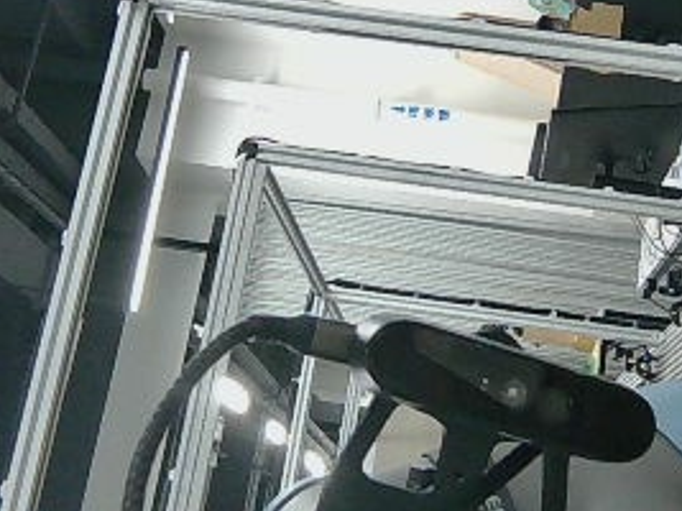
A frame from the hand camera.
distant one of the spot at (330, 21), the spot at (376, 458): spot at (330, 21)
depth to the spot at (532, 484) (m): 0.366
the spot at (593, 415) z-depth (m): 0.331
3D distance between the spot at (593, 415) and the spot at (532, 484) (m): 0.045
